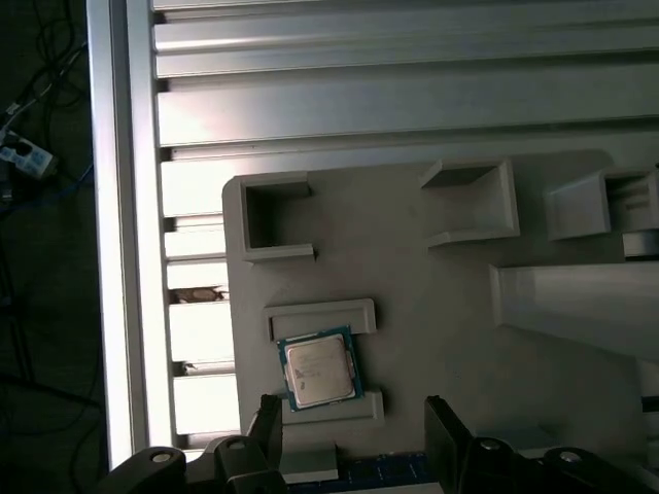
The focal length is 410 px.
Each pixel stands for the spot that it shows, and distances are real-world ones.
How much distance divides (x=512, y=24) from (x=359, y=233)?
0.153 metres

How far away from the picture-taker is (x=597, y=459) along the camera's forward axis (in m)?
0.096

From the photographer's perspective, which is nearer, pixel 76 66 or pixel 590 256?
pixel 590 256

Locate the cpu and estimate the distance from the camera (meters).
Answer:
[320, 368], 0.203 meters

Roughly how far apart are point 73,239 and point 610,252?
1.176m

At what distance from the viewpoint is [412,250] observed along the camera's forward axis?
22.0 cm

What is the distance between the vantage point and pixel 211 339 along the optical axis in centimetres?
22.3

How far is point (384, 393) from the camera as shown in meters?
0.216

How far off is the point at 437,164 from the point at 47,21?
134.0 centimetres

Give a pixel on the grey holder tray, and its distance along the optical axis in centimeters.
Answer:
(432,310), 21.9 centimeters

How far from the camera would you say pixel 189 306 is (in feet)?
0.735

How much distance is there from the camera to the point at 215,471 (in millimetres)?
97

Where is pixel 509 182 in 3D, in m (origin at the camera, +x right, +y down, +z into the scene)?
(0.081, -0.031, 0.182)

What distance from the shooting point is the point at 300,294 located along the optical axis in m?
0.217

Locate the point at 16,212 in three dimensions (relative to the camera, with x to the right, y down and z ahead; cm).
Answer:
(-81.9, -10.5, 105.5)

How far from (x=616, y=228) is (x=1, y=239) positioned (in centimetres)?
129.9

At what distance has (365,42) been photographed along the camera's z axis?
232mm

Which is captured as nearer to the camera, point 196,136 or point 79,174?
point 196,136

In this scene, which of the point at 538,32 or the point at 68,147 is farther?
the point at 68,147
